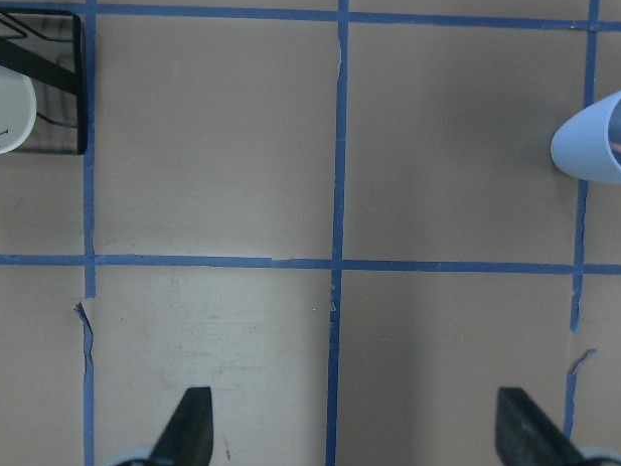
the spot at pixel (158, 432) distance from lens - 18.4 in
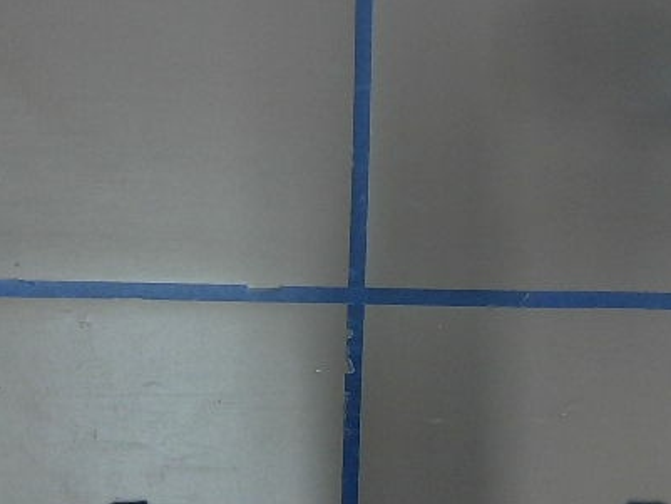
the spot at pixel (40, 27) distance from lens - 17.3 in
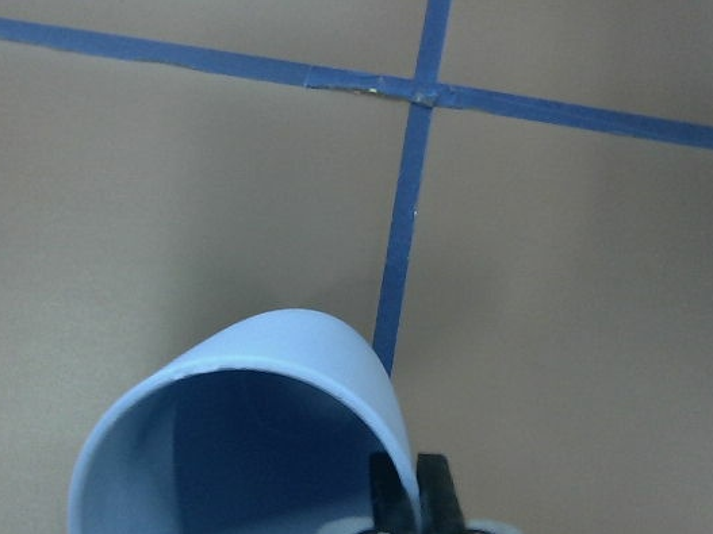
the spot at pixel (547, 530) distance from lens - 10.6 in
